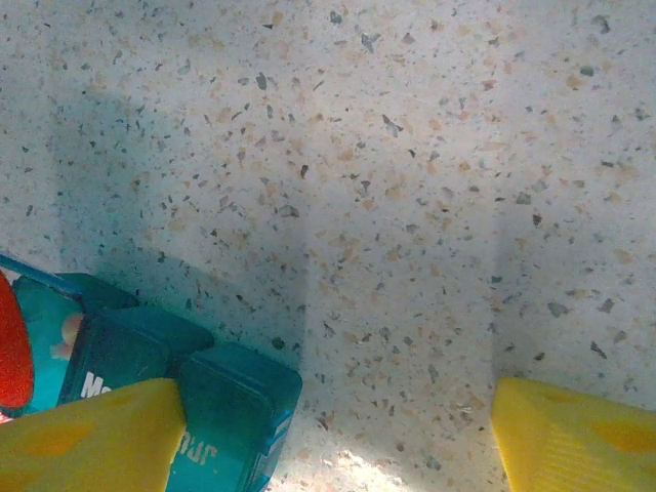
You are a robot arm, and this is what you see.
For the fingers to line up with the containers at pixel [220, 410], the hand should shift 2.7 cm left.
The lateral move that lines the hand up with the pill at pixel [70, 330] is 7.0 cm left.
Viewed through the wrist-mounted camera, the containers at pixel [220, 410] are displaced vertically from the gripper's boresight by 0.3 cm down.
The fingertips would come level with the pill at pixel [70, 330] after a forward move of 1.7 cm.
